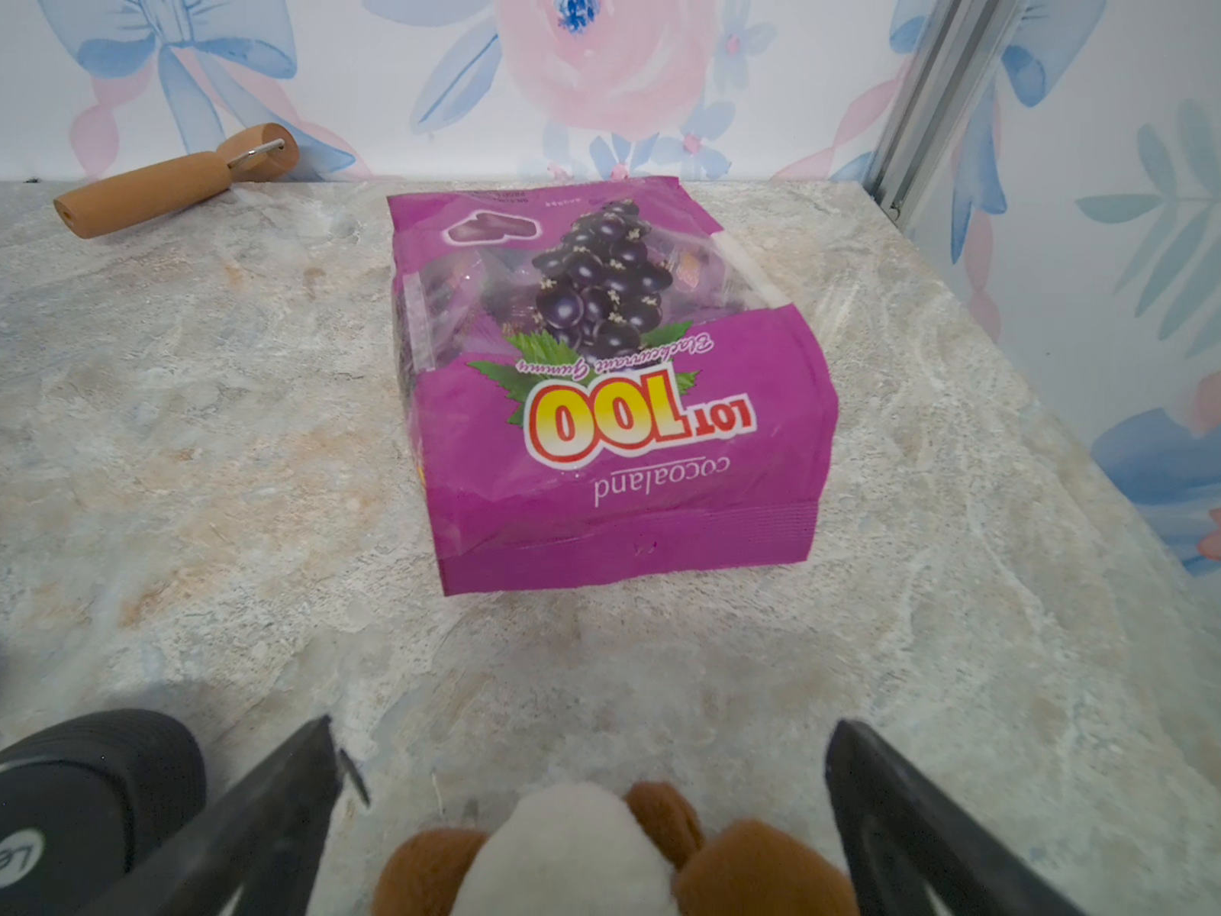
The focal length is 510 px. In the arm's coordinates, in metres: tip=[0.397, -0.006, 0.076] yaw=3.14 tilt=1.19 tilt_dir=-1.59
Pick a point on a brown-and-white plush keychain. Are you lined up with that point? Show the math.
Brown-and-white plush keychain: pixel (592, 856)
Going straight down, the gripper lands at: (589, 795)
Gap right in the picture ~ 0.000 m
Gap up in the picture ~ -0.011 m
Picture right, in the arm's axes = (cos(yaw), sin(yaw)) = (cos(3.14), sin(3.14)) = (-1.000, 0.002)
Picture up, in the arm's axes = (-sin(yaw), cos(yaw)) = (-0.002, -1.000)
Move = gap right * picture right + gap up * picture up = 0.000 * (-1.000, 0.002) + (-0.011) * (-0.002, -1.000) = (0.000, 0.011) m
Target = tip + move = (0.397, -0.006) + (0.000, 0.011) = (0.397, 0.005) m
Length of the move = sqrt(0.000**2 + 0.011**2) = 0.011 m
Lined up (within 0.02 m)? 0.011 < 0.02, so yes
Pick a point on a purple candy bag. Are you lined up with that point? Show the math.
Purple candy bag: pixel (607, 381)
Going straight down, the gripper lands at: (589, 795)
Gap right in the picture ~ 0.003 m
Gap up in the picture ~ 0.099 m
Picture right, in the arm's axes = (cos(yaw), sin(yaw)) = (cos(3.14), sin(3.14)) = (-1.000, 0.002)
Picture up, in the arm's axes = (-sin(yaw), cos(yaw)) = (-0.002, -1.000)
Move = gap right * picture right + gap up * picture up = 0.003 * (-1.000, 0.002) + 0.099 * (-0.002, -1.000) = (-0.003, -0.099) m
Target = tip + move = (0.397, -0.006) + (-0.003, -0.099) = (0.394, -0.105) m
Length of the move = sqrt((-0.003)**2 + (-0.099)**2) = 0.099 m
Lined up (within 0.02 m)? 0.099 >= 0.02, so no
